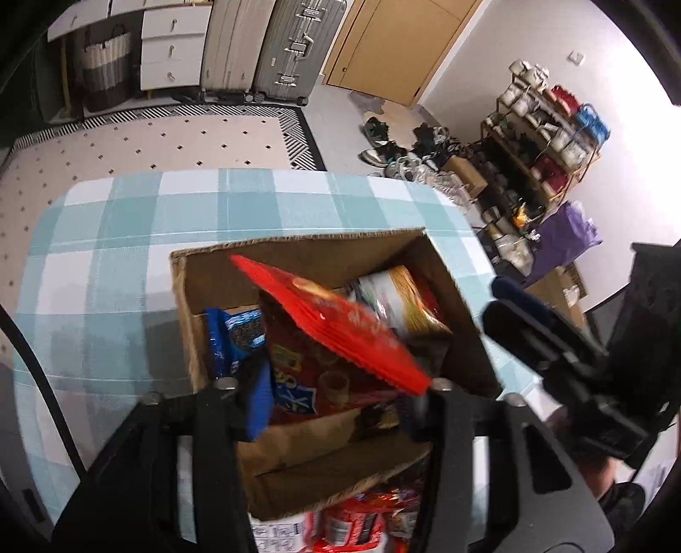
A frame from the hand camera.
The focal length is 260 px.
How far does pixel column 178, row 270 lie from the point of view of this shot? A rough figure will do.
13 cm
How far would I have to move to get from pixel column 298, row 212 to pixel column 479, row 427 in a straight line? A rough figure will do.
29 cm
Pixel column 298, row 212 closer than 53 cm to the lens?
Yes
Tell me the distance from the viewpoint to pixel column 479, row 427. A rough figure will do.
6 cm
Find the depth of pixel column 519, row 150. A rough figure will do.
111 cm
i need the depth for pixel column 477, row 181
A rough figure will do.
127 cm
